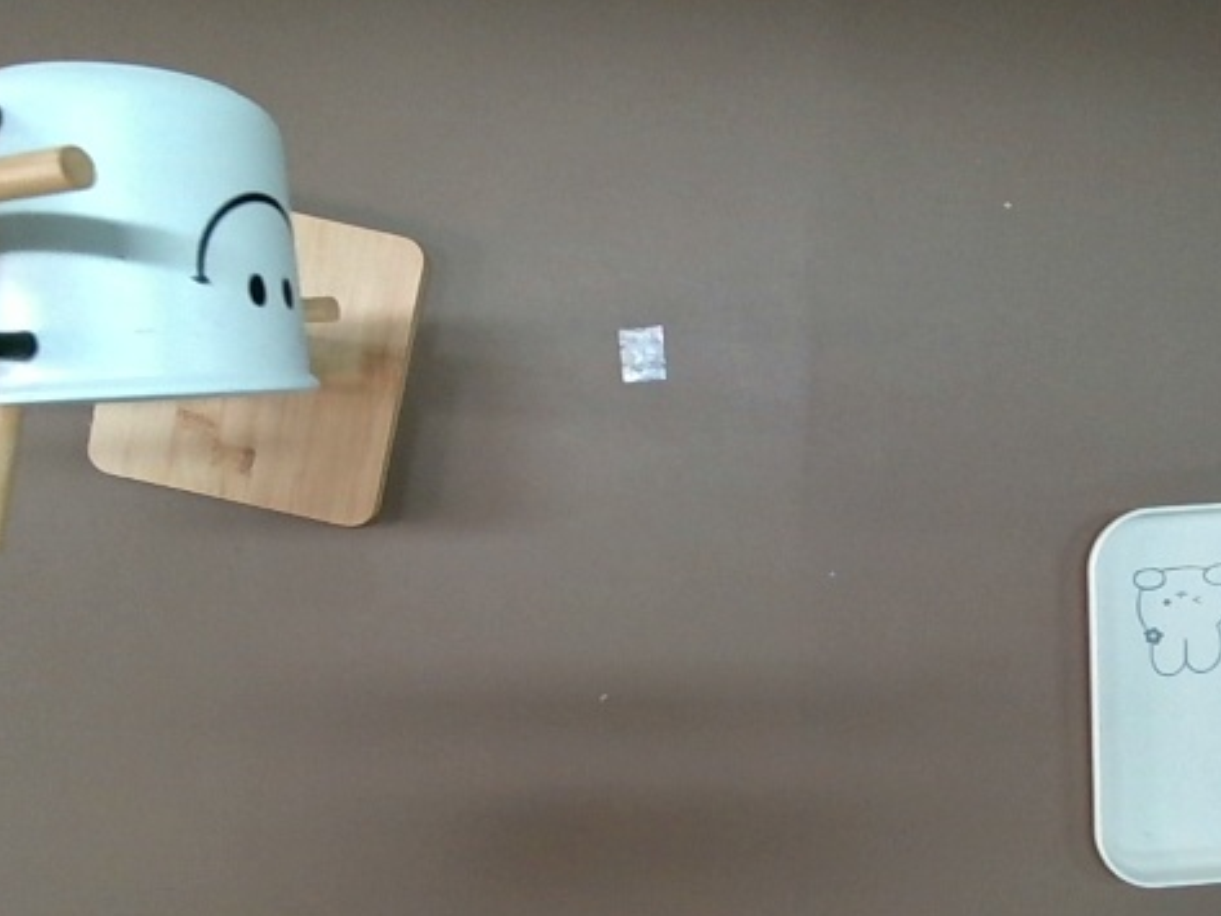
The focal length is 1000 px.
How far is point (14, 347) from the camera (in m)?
0.264
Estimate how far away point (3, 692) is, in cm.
56.6
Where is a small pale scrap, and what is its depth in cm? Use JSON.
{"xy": [641, 344], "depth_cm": 55.1}
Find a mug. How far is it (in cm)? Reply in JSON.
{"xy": [148, 285], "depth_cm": 26.9}
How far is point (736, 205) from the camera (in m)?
0.545
